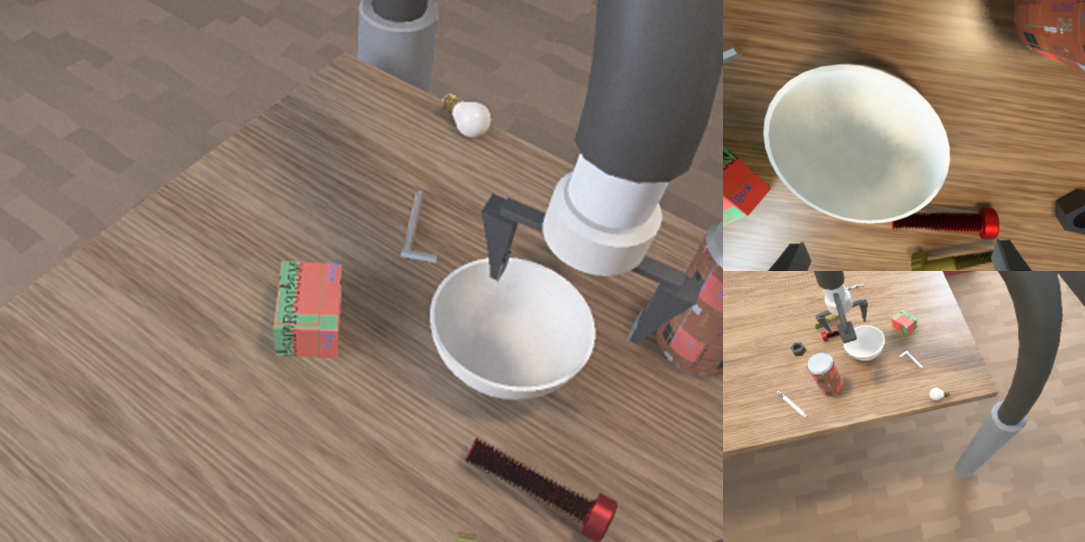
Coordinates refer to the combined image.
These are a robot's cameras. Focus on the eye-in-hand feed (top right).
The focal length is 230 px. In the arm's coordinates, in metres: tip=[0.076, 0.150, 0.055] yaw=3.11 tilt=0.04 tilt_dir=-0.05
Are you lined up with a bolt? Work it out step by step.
Bolt: pixel (954, 222)
Where the gripper would land: (910, 147)
Error right in the image ≈ 0.042 m
Error up in the image ≈ -0.076 m
Image right, in the arm's axes = (cos(yaw), sin(yaw)) = (cos(3.11), sin(3.11)) = (-1.000, 0.032)
Image up, in the arm's axes = (-sin(yaw), cos(yaw)) = (-0.032, -1.000)
Move = error right × image right + error up × image up = 0.042 × (-1.000, 0.032) + (-0.076) × (-0.032, -1.000) = (-0.040, 0.077) m
New position = tip + move = (0.076, 0.150) + (-0.040, 0.077) = (0.036, 0.227) m
Length of the move = √((-0.040)² + 0.077²) = 0.087 m
Lined up (within 0.02 m)? 0.087 ≥ 0.02, so no
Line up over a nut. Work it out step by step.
Nut: pixel (1079, 205)
Where the gripper would land: (910, 147)
Error right in the image ≈ 0.156 m
Error up in the image ≈ -0.055 m
Image right, in the arm's axes = (cos(yaw), sin(yaw)) = (cos(3.11), sin(3.11)) = (-1.000, 0.032)
Image up, in the arm's axes = (-sin(yaw), cos(yaw)) = (-0.032, -1.000)
Move = error right × image right + error up × image up = 0.156 × (-1.000, 0.032) + (-0.055) × (-0.032, -1.000) = (-0.154, 0.060) m
New position = tip + move = (0.076, 0.150) + (-0.154, 0.060) = (-0.078, 0.210) m
Length of the move = √((-0.154)² + 0.060²) = 0.165 m
Lined up already (within 0.02 m)? 0.165 ≥ 0.02, so no
